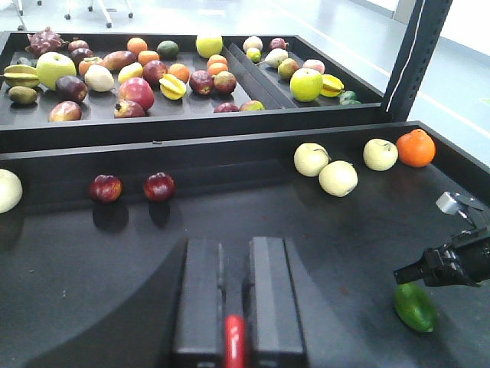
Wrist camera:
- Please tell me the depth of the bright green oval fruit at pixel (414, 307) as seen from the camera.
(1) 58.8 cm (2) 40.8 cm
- (1) 58.8 cm
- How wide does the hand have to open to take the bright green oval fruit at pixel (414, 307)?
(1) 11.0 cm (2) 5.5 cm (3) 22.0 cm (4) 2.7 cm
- (2) 5.5 cm
